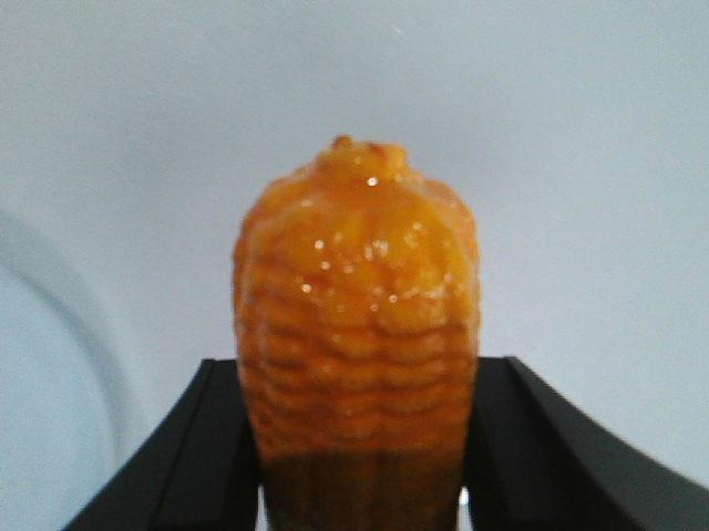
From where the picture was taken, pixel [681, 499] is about 68 millimetres away.
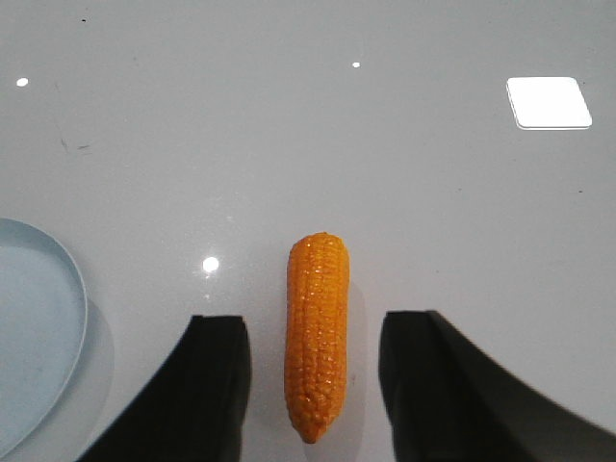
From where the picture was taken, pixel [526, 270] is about 359 millimetres away.
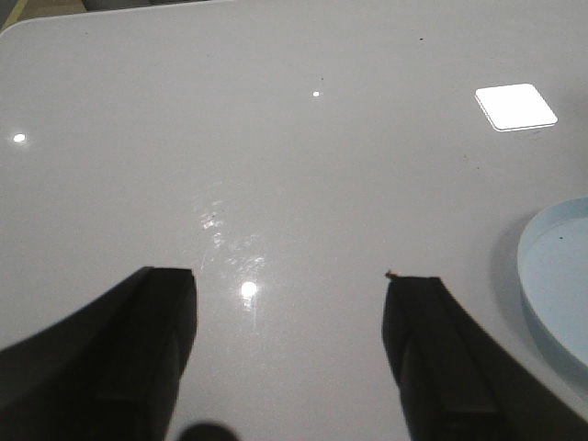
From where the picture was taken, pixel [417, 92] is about 565 millimetres away.
